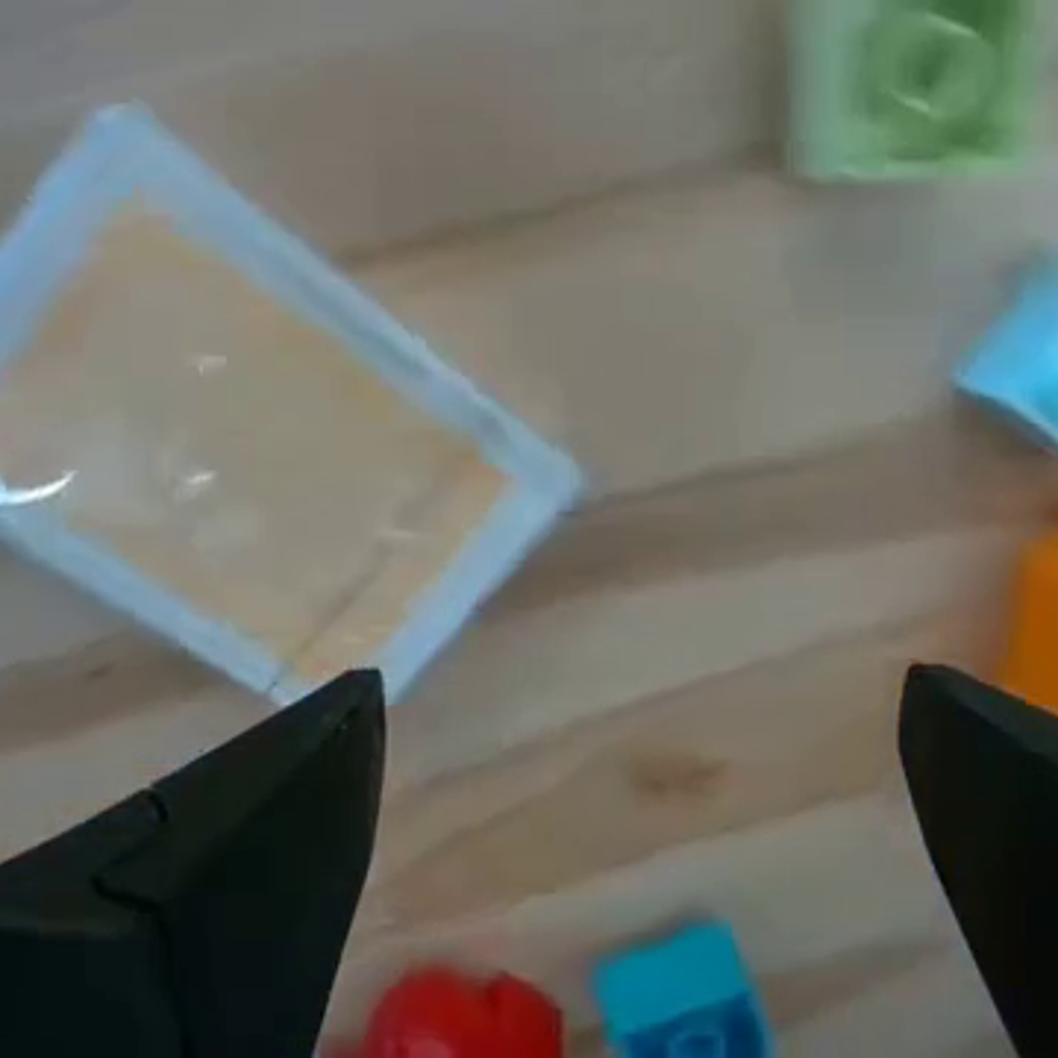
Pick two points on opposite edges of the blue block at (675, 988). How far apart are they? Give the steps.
Actual span ≈ 3.5 cm
Opposite edges: (595, 988), (753, 988)
Span in pixels = 753 - 595 = 158 px
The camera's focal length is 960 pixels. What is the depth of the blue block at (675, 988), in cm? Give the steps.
Depth = focal length * actual span / span in pixels = 960 * 3.5 / 158 = 21.3 cm
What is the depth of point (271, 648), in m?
0.167
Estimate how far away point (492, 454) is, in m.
0.161
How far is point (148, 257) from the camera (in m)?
0.146
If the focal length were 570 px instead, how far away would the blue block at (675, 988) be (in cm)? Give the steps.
Depth = focal length * actual span / span in pixels = 570 * 3.5 / 158 = 12.6 cm
